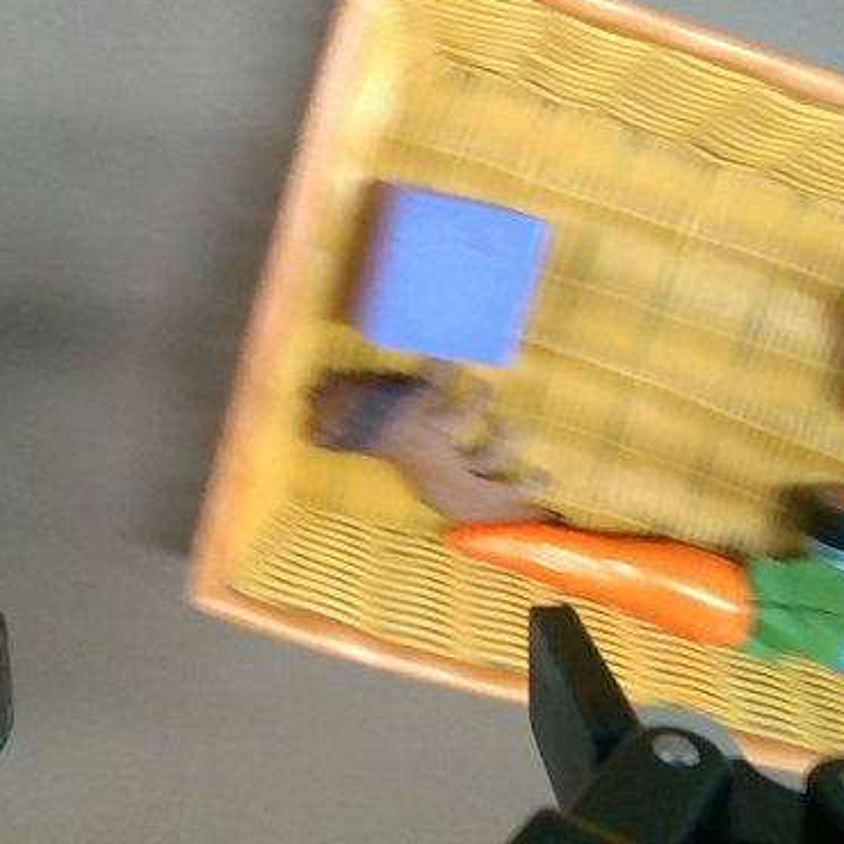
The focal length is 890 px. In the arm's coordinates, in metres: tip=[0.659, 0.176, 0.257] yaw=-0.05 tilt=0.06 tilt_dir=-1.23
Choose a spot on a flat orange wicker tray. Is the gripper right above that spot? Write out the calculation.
Flat orange wicker tray: pixel (281, 411)
Where the gripper would land: (289, 368)
Offset right in the image ≈ -0.004 m
Offset up in the image ≈ -0.023 m
Image right, in the arm's axes = (cos(yaw), sin(yaw)) = (cos(-0.05), sin(-0.05)) = (0.999, -0.050)
Image up, in the arm's axes = (-sin(yaw), cos(yaw)) = (0.050, 0.999)
Move = offset right × image right + offset up × image up = -0.004 × (0.999, -0.050) + (-0.023) × (0.050, 0.999) = (-0.005, -0.023) m
Target = tip + move = (0.659, 0.176) + (-0.005, -0.023) = (0.654, 0.153) m
Length of the move = √((-0.005)² + (-0.023)²) = 0.024 m
Lined up (within 0.02 m)? 0.024 ≥ 0.02, so no
